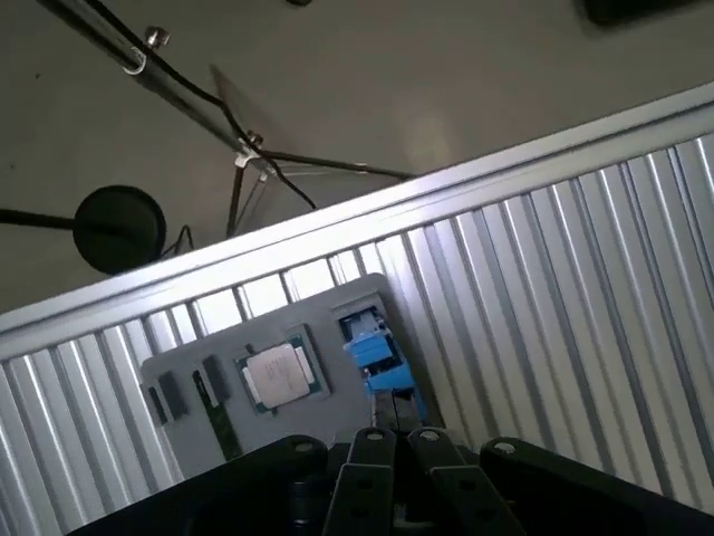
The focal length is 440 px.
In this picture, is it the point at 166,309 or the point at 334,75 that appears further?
the point at 334,75

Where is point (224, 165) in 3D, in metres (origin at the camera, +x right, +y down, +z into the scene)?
(-0.344, -0.283, 1.153)

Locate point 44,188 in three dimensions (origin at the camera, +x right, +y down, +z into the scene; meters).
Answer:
(-0.831, -0.229, 1.163)

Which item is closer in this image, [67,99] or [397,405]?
[397,405]

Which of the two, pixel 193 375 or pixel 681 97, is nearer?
pixel 193 375

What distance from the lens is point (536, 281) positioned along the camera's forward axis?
0.347m

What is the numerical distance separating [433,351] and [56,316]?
1.000ft

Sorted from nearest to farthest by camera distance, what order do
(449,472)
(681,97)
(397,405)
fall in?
(449,472) → (397,405) → (681,97)

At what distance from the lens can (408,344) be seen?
0.346 m

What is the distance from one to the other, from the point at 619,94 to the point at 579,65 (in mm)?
128

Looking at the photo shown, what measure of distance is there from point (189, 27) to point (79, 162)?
0.459 meters

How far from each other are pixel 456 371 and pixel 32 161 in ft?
4.259

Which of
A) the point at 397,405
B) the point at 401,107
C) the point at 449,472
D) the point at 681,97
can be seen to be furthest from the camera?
the point at 401,107

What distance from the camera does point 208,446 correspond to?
34.5cm

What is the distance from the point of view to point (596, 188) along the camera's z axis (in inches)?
13.60

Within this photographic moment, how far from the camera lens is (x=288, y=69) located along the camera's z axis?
45.13 inches

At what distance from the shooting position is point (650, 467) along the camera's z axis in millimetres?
347

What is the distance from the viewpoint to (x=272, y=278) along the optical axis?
0.349 m

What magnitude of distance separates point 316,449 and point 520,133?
1.193 meters

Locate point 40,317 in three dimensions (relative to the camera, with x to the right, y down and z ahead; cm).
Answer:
(-25.4, 3.5, 35.1)

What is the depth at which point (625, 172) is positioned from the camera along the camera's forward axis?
1.144ft

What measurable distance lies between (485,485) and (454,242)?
27.6 cm

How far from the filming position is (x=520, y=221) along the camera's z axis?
13.63 inches
